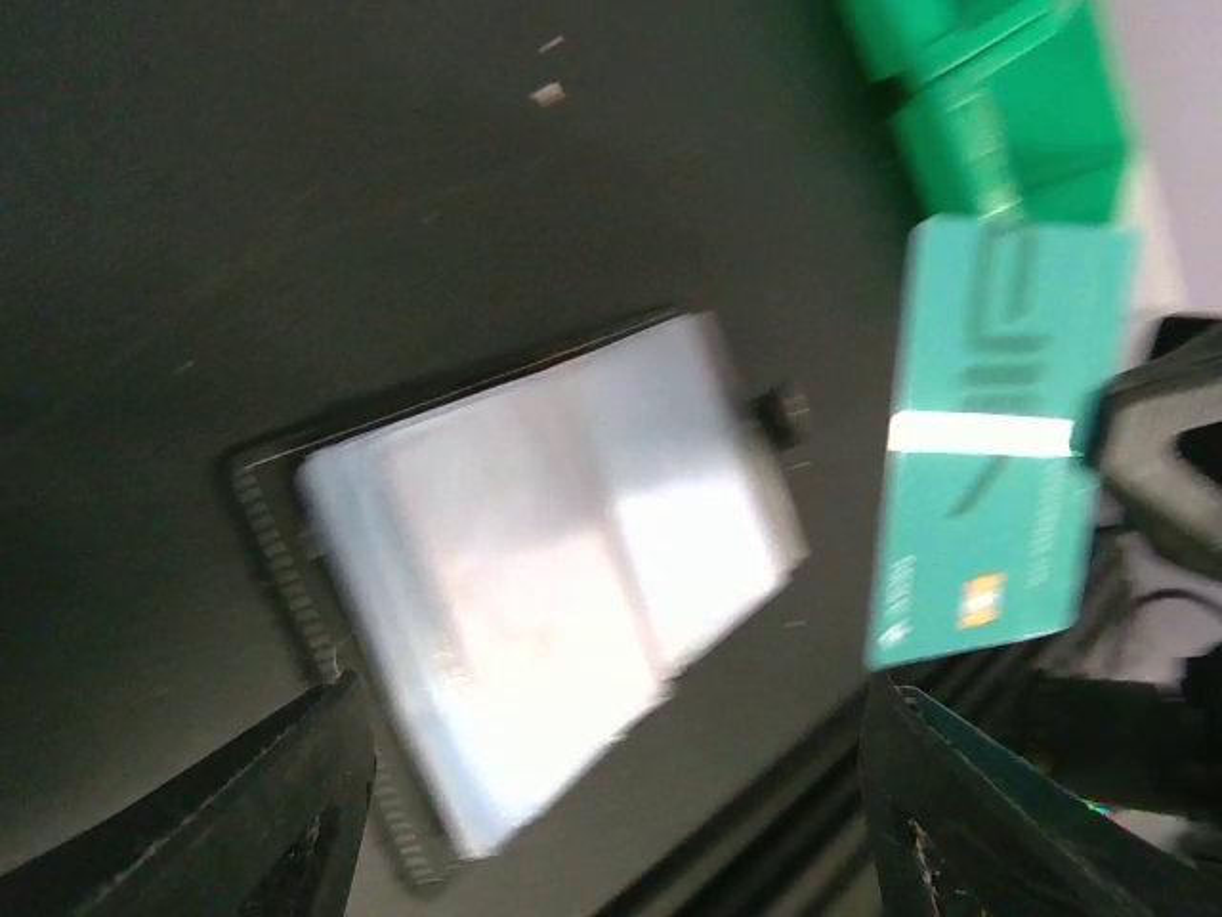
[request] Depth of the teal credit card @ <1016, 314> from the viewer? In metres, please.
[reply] 0.140
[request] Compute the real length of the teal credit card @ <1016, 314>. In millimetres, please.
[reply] 84
